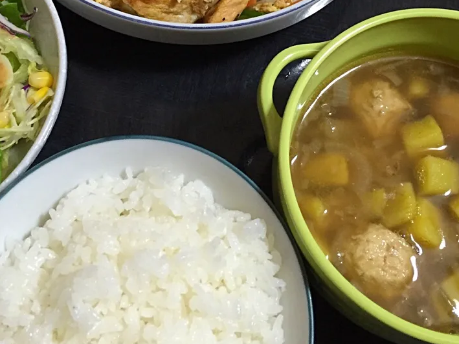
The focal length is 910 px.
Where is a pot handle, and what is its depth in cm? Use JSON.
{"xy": [268, 89], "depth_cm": 39.6}
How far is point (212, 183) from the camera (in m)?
0.431
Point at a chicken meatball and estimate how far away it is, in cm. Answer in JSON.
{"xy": [379, 261], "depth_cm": 38.4}
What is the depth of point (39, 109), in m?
0.447
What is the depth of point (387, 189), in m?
0.402
